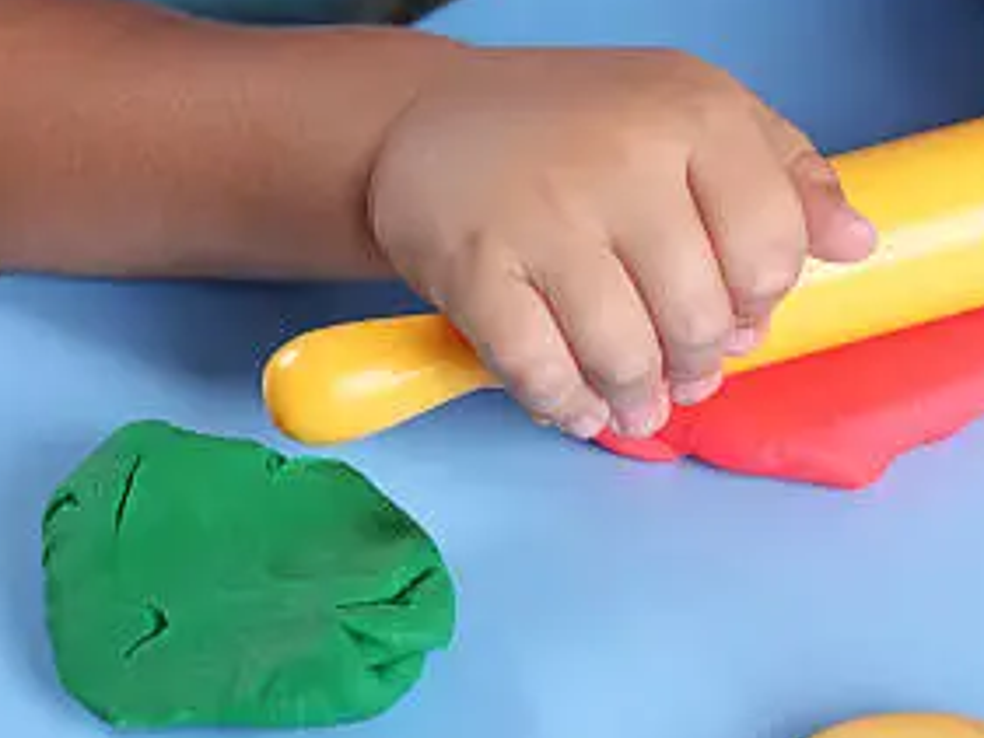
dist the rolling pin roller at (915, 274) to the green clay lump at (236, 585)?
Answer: ~11.6 cm
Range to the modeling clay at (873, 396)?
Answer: ~61.8 cm
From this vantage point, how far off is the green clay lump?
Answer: ~57.9 cm
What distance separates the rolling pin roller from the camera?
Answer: ~60.3 cm
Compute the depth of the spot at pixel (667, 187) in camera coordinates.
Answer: ~59.8 cm
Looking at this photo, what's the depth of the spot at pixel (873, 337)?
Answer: ~62.6 cm
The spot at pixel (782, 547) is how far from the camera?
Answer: ~60.7 cm
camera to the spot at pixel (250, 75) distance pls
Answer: ~64.1 cm
